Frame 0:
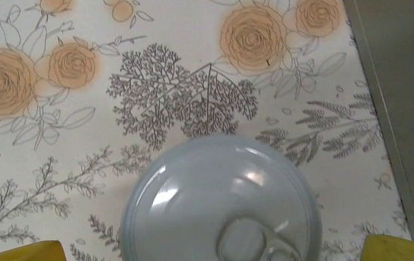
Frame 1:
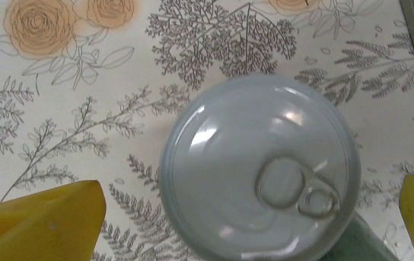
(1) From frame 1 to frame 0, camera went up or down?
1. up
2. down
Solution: 1.
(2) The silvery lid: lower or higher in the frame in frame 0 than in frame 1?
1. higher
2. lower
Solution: 2.
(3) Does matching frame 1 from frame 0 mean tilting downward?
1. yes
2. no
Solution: 1.
